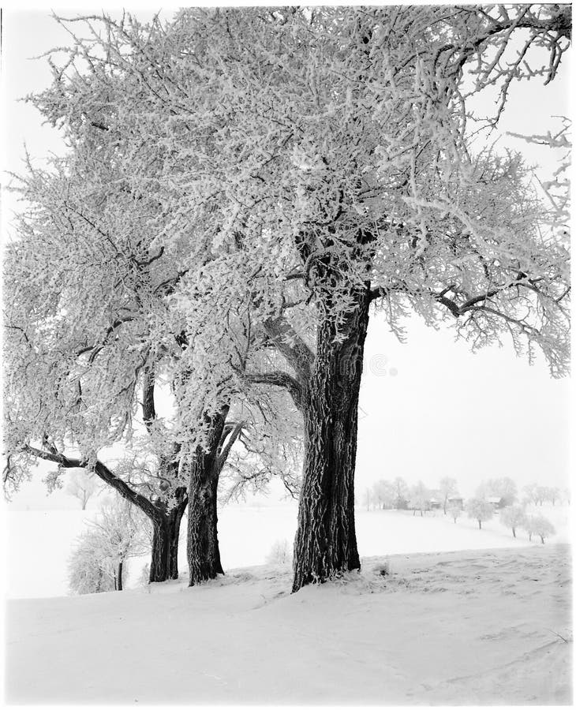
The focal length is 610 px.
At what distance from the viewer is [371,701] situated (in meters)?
3.29

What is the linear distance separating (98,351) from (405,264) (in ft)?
11.8

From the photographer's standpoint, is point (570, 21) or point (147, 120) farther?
point (147, 120)

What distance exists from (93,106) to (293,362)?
3414 millimetres

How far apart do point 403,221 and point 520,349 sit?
8.92 ft

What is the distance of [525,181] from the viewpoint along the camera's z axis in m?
7.19

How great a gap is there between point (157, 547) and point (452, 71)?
836 cm

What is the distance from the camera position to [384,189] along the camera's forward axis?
5055 mm

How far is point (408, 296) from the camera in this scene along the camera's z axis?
250 inches

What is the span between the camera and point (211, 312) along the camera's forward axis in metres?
4.95

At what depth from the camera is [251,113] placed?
14.2 feet

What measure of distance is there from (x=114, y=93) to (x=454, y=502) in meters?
6.47

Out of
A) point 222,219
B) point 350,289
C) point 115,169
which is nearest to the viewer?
point 222,219

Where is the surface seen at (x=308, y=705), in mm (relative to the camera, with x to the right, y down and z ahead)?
(113, 1894, 3320)

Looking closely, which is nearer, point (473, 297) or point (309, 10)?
point (309, 10)

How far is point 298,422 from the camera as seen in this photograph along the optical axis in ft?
31.9

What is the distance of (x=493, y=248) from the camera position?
354 cm

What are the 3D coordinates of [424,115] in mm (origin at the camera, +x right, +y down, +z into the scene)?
(817, -1429, 3670)

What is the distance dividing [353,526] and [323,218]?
2.93 m

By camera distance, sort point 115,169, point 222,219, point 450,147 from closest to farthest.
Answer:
point 450,147
point 222,219
point 115,169

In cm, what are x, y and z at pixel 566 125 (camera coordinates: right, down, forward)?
(163, -135, 361)

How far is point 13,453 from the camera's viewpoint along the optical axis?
338 inches

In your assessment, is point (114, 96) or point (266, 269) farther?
point (114, 96)
